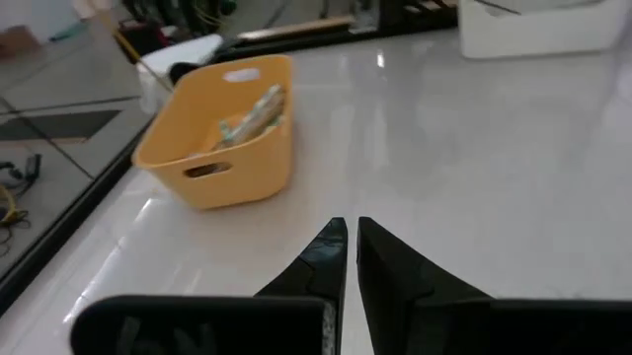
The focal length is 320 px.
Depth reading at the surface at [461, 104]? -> 15.4 inches
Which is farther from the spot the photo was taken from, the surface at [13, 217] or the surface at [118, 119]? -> the surface at [118, 119]
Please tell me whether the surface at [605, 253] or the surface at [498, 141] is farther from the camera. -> the surface at [498, 141]
